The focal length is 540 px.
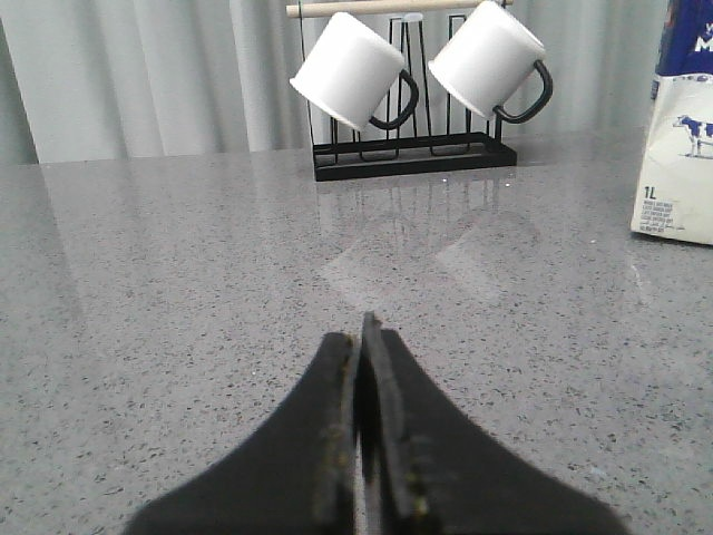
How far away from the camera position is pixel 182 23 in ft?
2.334

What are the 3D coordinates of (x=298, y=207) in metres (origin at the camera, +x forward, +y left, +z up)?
(0.522, 0.057, 0.033)

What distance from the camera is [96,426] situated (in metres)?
0.247

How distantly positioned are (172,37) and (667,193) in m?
0.610

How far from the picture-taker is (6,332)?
33.2 cm

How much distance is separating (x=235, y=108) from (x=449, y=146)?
11.98 inches

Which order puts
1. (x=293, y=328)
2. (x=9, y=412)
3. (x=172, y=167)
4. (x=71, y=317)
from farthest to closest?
(x=172, y=167), (x=71, y=317), (x=293, y=328), (x=9, y=412)

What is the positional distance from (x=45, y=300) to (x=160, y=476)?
20.9 cm

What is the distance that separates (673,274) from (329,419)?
33.5 centimetres

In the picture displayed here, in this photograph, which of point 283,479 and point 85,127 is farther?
point 85,127

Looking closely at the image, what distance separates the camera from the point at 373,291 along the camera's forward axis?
1.150 ft

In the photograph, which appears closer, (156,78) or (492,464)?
(492,464)

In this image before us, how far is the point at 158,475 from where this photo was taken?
21.7 centimetres

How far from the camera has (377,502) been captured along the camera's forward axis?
8.9cm

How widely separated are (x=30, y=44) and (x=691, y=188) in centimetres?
75.5

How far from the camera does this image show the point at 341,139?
731 millimetres

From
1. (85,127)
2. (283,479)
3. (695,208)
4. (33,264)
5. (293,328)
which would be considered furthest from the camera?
(85,127)

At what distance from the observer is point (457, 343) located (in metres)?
0.289

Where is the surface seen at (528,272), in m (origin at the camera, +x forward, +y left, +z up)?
(0.363, -0.113, -0.020)

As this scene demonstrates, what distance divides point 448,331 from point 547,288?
0.270 feet

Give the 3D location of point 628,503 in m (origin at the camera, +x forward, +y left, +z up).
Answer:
(0.191, -0.094, -0.090)

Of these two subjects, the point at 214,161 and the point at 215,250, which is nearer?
the point at 215,250

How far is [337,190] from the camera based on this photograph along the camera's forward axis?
568 millimetres
